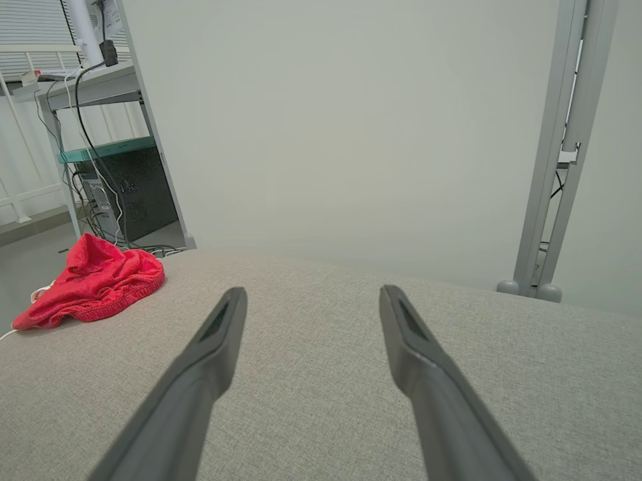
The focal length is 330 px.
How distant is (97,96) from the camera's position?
119.1 centimetres

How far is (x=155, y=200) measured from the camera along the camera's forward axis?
2.021m

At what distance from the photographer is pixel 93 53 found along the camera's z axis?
46.94 inches

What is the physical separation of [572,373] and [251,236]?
0.844 meters

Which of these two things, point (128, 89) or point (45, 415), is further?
point (128, 89)

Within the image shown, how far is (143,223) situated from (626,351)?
215.1cm

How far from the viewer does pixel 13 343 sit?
1.325 ft

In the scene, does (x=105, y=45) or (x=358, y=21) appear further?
(x=105, y=45)

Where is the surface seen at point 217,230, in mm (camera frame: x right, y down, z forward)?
(-338, -30, 1057)

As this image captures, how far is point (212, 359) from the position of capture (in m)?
0.075

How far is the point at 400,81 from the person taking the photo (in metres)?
0.640

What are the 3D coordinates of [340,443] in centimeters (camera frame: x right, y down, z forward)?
(1.4, 14.7, 22.7)

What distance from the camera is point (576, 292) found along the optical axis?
24.78 inches

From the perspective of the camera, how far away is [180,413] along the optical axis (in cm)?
6.1

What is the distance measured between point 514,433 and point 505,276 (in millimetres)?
514

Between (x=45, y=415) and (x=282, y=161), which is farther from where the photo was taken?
(x=282, y=161)

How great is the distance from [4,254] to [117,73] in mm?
1548

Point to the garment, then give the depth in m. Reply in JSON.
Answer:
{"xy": [95, 281], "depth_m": 0.430}
